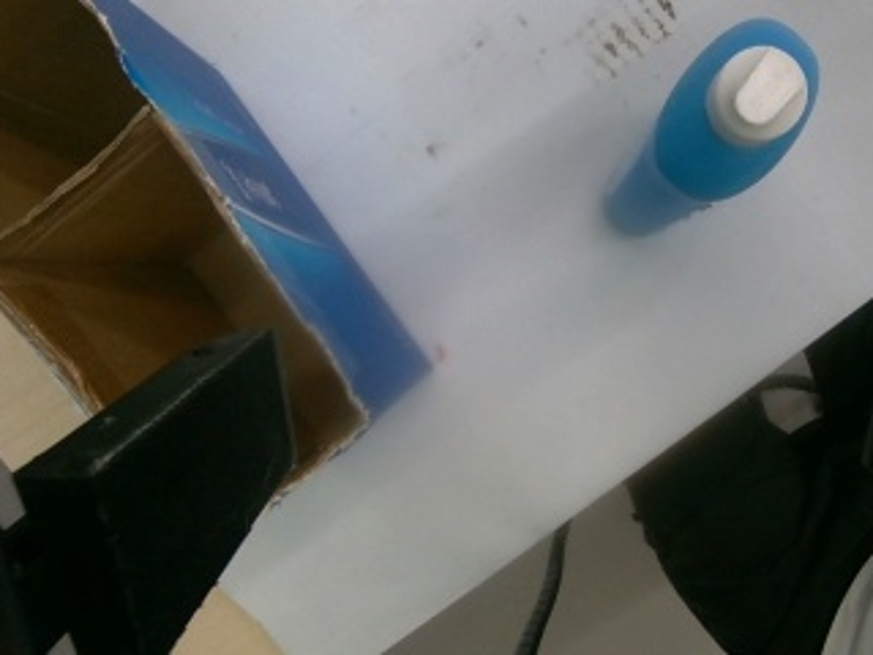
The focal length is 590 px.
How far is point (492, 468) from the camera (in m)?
0.408
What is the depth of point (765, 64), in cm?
20.3
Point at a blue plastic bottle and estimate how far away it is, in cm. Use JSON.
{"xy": [737, 110], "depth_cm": 20.2}
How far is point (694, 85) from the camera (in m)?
0.225
